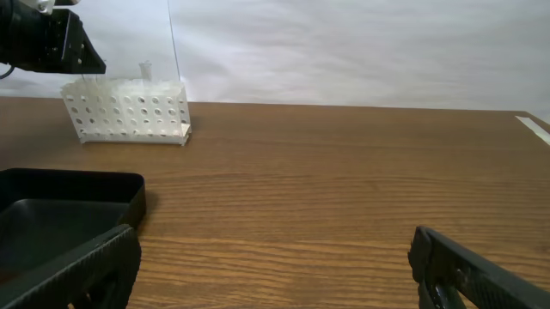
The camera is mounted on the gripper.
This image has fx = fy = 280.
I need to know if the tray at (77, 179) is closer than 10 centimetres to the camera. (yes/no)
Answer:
No
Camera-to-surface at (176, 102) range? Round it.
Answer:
Approximately 43 centimetres
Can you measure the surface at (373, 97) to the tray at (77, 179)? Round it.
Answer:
Approximately 55 centimetres
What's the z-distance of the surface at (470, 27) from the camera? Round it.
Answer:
Approximately 53 centimetres
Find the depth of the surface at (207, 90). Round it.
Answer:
Approximately 61 centimetres
